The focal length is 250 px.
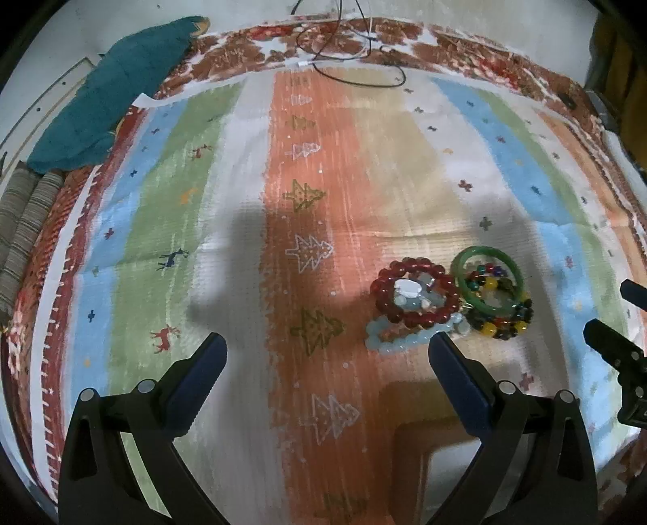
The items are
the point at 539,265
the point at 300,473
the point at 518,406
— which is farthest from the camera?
the point at 539,265

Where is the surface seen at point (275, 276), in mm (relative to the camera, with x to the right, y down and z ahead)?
(-44, 8, 205)

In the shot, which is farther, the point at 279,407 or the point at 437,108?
the point at 437,108

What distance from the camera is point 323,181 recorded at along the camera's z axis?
9.87 inches

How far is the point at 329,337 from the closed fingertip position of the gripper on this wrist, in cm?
5.7

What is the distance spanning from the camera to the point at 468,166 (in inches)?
10.49

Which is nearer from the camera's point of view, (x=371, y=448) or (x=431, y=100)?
(x=371, y=448)

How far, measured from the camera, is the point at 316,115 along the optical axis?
30.3 cm

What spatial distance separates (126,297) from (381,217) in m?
0.278

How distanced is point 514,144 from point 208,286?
1.624ft

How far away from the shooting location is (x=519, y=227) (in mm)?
225

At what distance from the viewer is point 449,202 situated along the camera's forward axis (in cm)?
24.2

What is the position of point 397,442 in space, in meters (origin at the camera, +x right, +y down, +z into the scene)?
(0.053, 0.133, 0.148)

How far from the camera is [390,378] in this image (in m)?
0.171

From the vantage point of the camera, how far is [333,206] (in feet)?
0.780

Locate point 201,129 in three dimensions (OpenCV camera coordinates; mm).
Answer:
(-192, -209, 303)

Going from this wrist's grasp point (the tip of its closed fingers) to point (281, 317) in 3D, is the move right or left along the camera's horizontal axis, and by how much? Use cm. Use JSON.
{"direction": "left", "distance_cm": 3.6}

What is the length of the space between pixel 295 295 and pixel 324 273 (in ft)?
0.100

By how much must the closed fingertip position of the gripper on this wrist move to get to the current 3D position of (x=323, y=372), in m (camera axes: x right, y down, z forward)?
(-0.003, 0.043, 0.040)

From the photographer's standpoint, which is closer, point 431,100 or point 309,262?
point 309,262

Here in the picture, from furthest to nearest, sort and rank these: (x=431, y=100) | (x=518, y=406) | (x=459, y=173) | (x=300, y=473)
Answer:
(x=431, y=100)
(x=459, y=173)
(x=300, y=473)
(x=518, y=406)

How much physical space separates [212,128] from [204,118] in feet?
0.162

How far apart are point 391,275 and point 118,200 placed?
373 millimetres

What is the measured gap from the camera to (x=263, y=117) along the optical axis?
30.2 cm

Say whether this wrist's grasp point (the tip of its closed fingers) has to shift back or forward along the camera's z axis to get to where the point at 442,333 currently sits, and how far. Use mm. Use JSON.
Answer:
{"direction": "back", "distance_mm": 28}

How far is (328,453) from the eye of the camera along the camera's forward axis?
141mm

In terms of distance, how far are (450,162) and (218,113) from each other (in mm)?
357
